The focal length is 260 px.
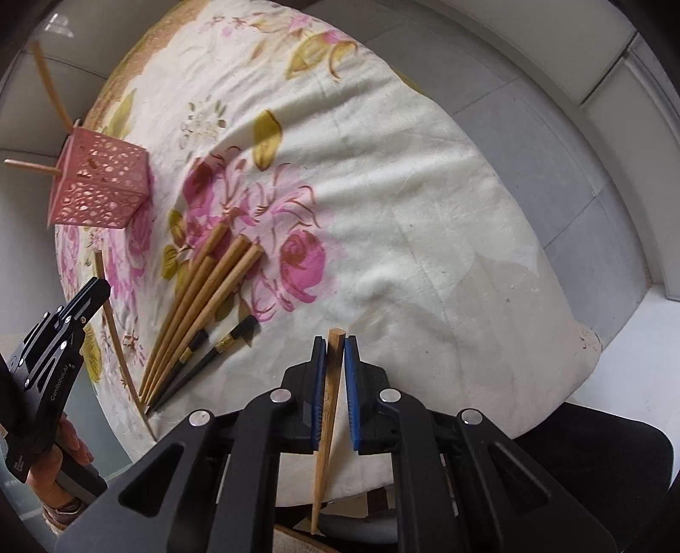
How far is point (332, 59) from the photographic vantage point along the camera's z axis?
13.9 centimetres

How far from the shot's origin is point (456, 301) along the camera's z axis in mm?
125

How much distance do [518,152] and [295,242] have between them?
0.478 meters

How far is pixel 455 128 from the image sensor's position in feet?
0.398

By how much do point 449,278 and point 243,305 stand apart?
0.423ft

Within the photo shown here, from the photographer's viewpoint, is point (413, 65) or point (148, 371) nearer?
point (148, 371)

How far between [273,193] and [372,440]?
0.147 metres

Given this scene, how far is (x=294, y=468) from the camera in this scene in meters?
0.163

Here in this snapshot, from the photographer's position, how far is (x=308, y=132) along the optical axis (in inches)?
5.78

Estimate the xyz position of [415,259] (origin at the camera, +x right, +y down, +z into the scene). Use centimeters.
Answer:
(4.2, -1.1, 13.2)

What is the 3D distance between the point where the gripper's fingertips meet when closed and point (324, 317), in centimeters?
2.7

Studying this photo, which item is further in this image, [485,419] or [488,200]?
[488,200]

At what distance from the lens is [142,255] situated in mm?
209

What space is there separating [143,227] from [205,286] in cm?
11.8

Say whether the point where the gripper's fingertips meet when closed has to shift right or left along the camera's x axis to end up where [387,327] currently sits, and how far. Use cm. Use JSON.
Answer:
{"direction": "right", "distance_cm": 2.7}

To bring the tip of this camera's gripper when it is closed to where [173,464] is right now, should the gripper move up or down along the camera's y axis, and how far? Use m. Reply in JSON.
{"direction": "down", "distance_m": 0.016}

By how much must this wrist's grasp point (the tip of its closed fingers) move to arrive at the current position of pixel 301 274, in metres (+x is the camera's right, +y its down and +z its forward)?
(-0.021, -0.041, 0.024)

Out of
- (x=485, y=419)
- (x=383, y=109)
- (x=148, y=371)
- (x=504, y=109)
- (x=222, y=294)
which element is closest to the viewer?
(x=485, y=419)

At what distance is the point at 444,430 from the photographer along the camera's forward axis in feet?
0.220

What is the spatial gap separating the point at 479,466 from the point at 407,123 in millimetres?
160

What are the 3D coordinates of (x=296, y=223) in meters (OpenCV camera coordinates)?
(-0.024, -0.035, 0.154)

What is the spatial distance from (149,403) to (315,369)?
25.5cm

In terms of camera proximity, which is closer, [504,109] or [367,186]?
[367,186]

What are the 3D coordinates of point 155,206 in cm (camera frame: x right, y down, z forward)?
(-17.2, -7.2, 20.1)

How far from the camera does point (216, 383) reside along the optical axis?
181mm

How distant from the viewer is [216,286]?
0.173 metres

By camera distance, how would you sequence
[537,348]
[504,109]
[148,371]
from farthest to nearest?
[504,109], [148,371], [537,348]
